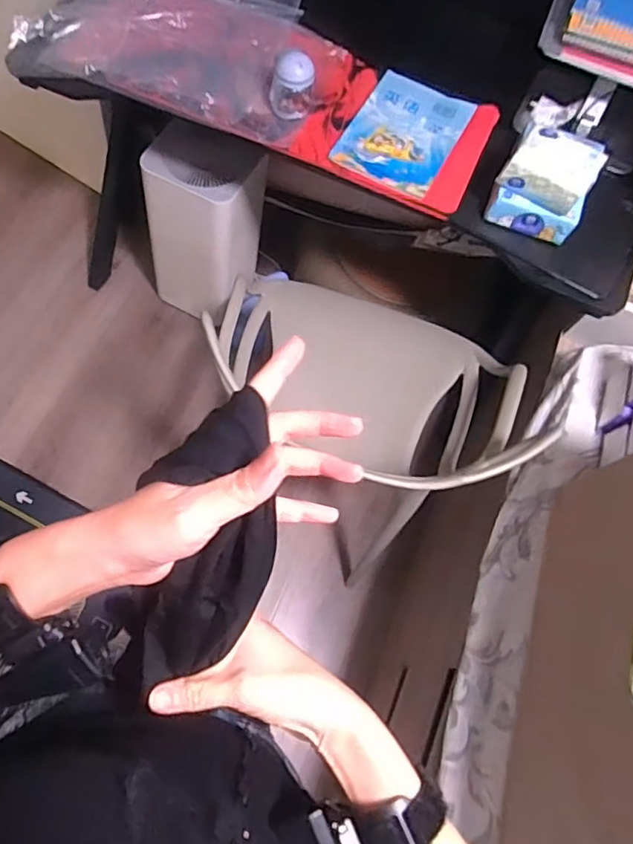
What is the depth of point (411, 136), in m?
1.05
